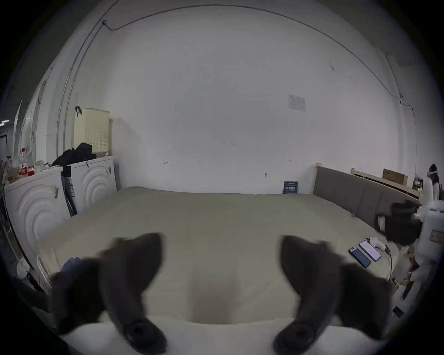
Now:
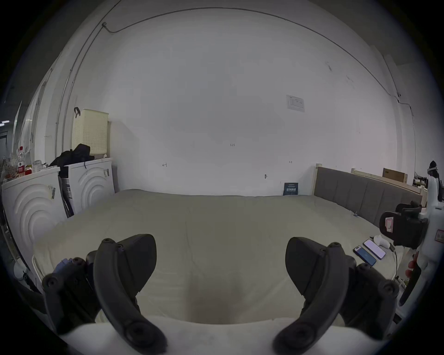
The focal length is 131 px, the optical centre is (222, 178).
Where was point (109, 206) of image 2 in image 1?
[111, 204]
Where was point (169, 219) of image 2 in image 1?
[171, 217]
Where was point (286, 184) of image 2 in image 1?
[285, 182]
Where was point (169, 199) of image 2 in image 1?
[171, 197]
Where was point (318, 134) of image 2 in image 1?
[319, 134]
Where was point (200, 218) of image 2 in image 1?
[201, 216]
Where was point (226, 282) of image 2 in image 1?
[226, 277]
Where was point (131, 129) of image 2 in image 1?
[132, 127]
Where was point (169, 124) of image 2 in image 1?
[170, 123]
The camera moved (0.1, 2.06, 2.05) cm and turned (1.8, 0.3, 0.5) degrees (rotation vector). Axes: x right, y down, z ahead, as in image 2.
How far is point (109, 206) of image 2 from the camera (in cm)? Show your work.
Match in image 1: (111, 204)
Lens distortion: too large to triangulate
Depth: about 70.2 cm
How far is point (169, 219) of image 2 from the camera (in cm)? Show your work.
Match in image 1: (171, 217)
Lens distortion: small
With the camera's turn undone = (171, 217) rotated by (-1.8, -0.3, -0.5) degrees = (170, 222)
Parallax in y = 222 - 219 = 3 px, too small to triangulate
Depth: about 68.3 cm
